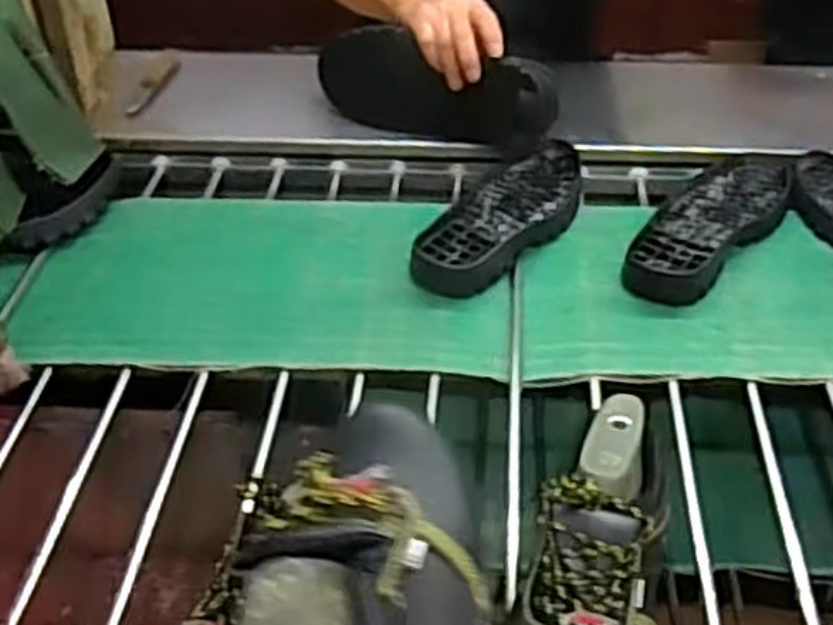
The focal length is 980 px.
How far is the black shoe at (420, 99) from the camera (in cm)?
113.9
